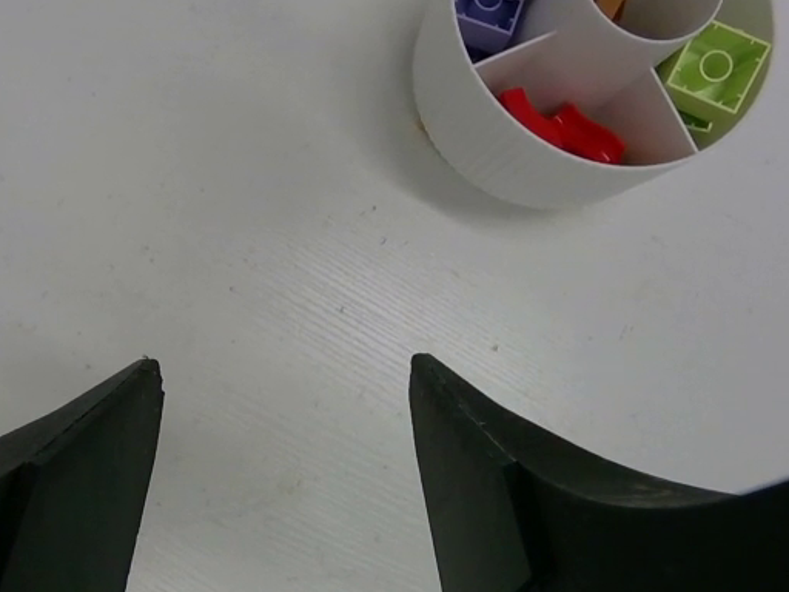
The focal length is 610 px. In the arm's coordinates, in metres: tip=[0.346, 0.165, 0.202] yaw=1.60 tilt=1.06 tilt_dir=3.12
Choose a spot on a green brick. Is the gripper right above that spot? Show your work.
Green brick: at (709, 77)
Going straight down, the gripper lands at: (270, 390)
Error right in the picture ≈ 0.183 m
Error up in the picture ≈ 0.126 m
Picture right, in the arm's axes = (cos(yaw), sin(yaw)) = (cos(1.60), sin(1.60)) = (-0.029, 1.000)
Picture up, in the arm's axes = (-sin(yaw), cos(yaw)) = (-1.000, -0.029)
Move = error right · picture right + error up · picture up = 0.183 · (-0.029, 1.000) + 0.126 · (-1.000, -0.029) = (-0.131, 0.179) m
Goal = tip + move = (0.346, 0.165) + (-0.131, 0.179) = (0.215, 0.344) m
Distance to move = √((-0.131)² + 0.179²) = 0.222 m
Lined up (within 0.02 m)? 0.222 ≥ 0.02, so no
